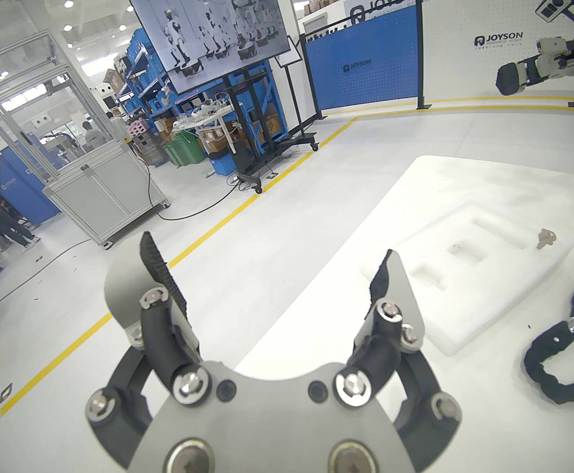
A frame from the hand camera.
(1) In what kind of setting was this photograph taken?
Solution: An industrial workshop or robotics laboratory
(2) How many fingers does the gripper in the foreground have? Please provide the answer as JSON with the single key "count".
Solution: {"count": 2}
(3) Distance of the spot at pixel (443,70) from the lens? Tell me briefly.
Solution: About 212 cm from the camera.
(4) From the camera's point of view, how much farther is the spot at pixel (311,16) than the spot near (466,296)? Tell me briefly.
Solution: Around 238 cm deeper.
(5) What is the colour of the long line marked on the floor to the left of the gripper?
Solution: Yellow
